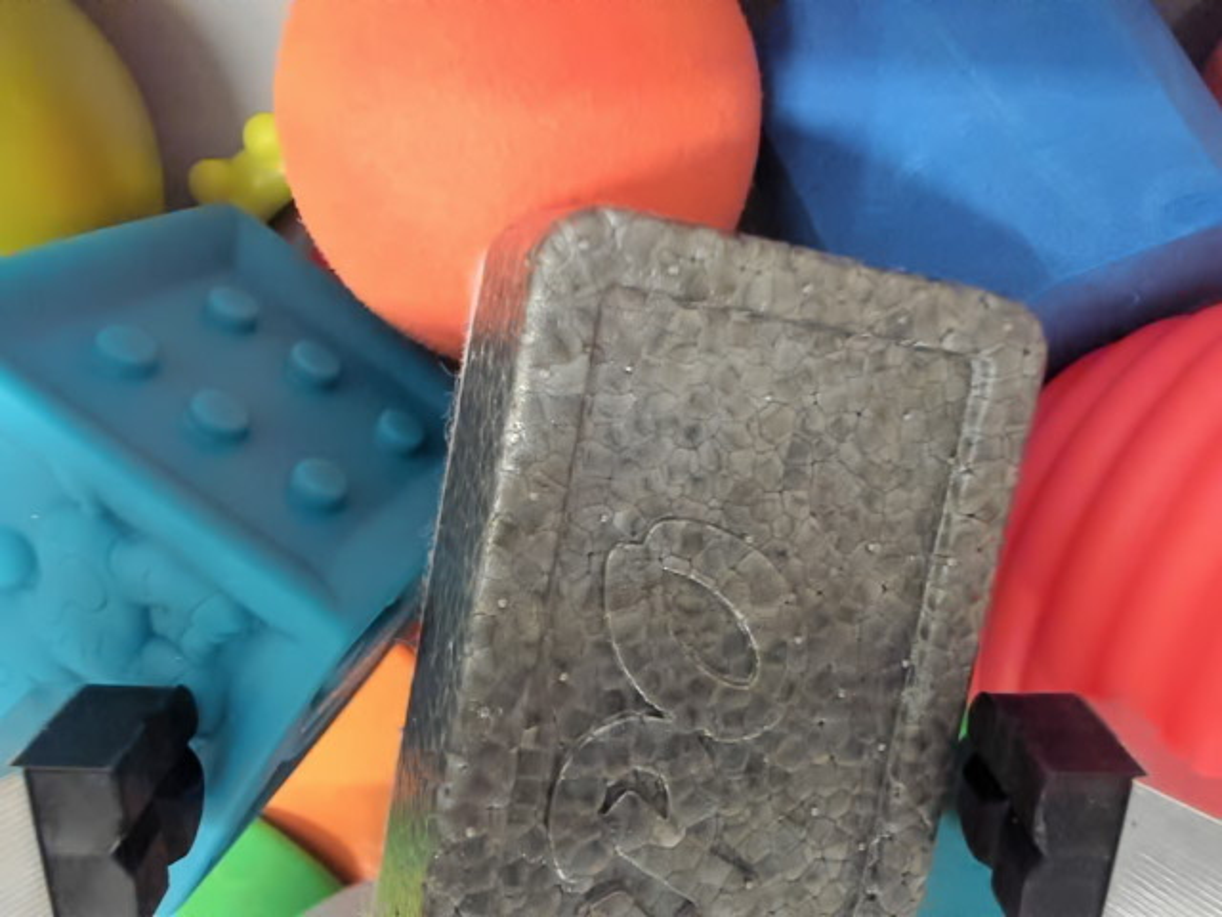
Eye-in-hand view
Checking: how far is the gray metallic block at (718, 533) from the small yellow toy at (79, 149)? Approximately 0.098 meters.
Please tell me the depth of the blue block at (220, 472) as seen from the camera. It's 0.101 meters away.
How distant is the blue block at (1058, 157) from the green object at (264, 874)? Somewhere around 0.165 meters.
